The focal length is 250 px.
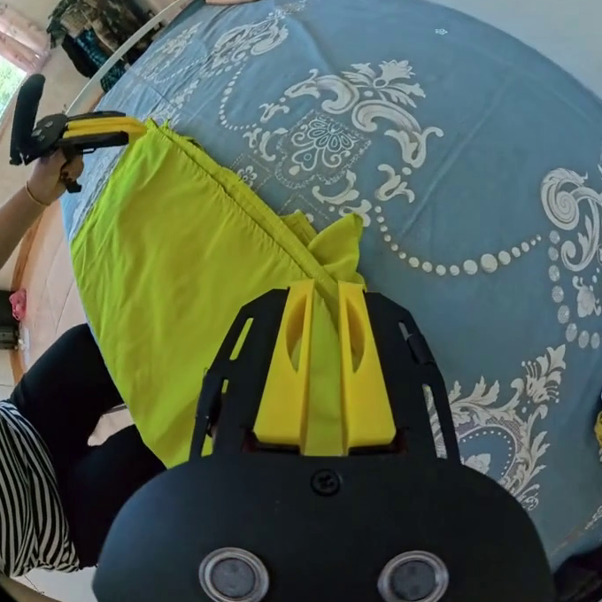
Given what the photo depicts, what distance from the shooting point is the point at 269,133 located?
281 mm

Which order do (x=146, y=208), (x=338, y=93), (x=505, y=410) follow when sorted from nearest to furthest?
(x=505, y=410) < (x=338, y=93) < (x=146, y=208)

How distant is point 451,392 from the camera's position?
0.627 ft

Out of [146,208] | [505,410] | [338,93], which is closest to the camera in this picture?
[505,410]

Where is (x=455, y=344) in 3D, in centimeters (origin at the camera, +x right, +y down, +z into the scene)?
(13.9, 4.1, 19.5)

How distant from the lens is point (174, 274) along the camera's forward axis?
0.937 feet

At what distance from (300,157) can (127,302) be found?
30.0 centimetres

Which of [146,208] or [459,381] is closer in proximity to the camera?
[459,381]

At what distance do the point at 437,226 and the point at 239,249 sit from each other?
0.20 metres

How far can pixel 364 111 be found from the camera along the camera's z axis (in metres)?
0.24

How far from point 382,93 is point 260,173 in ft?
0.62

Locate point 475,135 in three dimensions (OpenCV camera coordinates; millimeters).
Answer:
(195, -189, 198)

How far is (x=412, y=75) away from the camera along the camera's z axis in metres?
0.22

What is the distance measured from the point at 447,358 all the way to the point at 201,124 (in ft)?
1.53

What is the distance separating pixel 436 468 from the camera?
4.5 centimetres

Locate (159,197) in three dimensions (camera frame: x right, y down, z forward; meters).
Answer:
(-0.208, -0.146, 0.312)

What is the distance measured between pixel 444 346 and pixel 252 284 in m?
0.19

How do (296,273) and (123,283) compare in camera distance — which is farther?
(123,283)

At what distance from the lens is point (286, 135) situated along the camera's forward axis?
10.73 inches

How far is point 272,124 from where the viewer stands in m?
0.28

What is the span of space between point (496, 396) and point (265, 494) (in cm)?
23.4

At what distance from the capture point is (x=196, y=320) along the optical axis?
270mm
